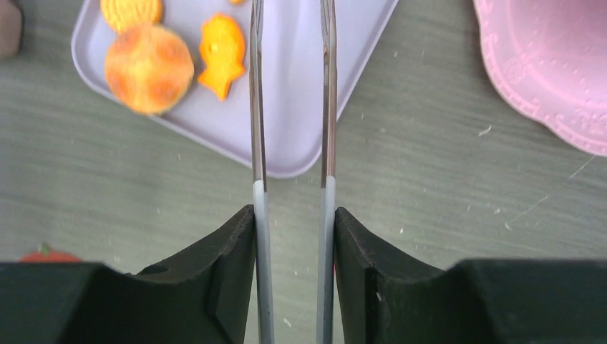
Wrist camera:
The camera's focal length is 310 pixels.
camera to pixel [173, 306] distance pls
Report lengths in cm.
5.0 cm
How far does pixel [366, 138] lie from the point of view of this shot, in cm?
26.7 cm
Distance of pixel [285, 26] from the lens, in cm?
25.3 cm
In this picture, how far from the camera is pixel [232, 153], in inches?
10.3 in
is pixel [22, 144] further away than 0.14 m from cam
Yes
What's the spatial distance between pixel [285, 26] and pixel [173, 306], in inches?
9.8 in
